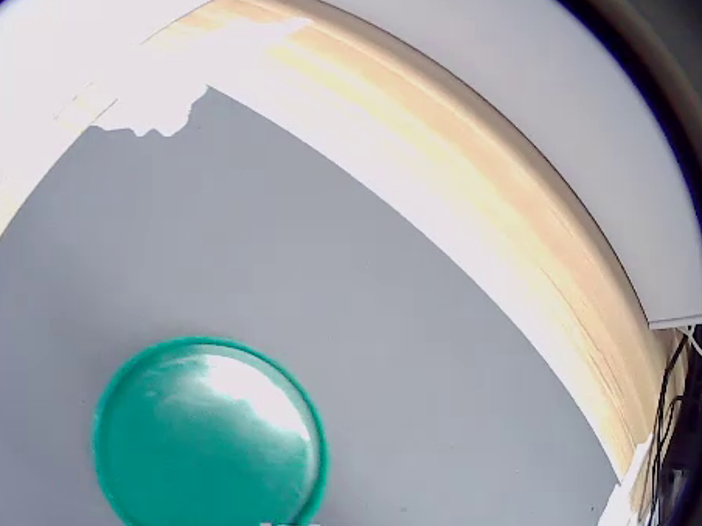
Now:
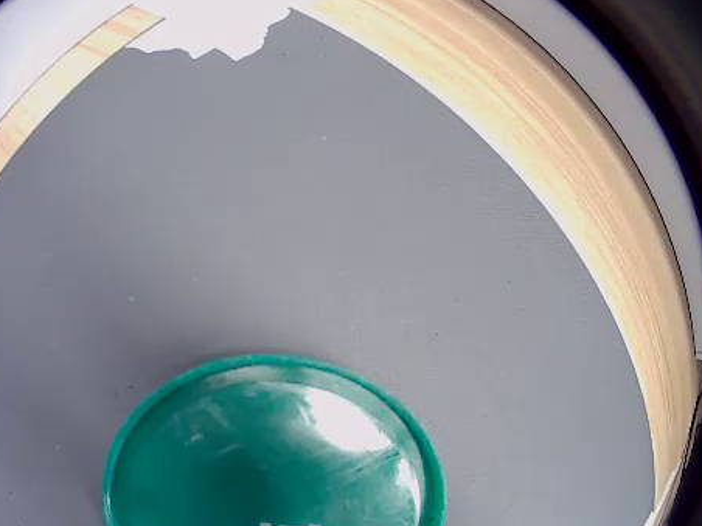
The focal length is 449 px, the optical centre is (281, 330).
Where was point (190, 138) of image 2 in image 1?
[139, 202]
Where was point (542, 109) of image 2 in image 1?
[426, 131]
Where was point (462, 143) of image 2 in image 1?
[335, 181]
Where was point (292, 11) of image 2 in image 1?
[209, 88]
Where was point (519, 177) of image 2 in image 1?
[388, 199]
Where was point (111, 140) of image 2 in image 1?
[85, 204]
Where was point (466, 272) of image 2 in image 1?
[335, 279]
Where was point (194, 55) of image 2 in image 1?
[139, 134]
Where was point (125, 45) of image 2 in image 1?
[90, 124]
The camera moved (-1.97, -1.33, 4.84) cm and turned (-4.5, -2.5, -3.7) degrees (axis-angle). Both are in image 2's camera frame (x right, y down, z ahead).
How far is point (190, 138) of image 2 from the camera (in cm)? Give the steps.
Match in image 1: (139, 202)
Lens distortion: too large to triangulate
Depth ≈ 10.2 cm
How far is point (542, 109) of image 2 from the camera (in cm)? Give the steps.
Match in image 1: (426, 131)
Lens distortion: too large to triangulate
Depth ≈ 10.2 cm
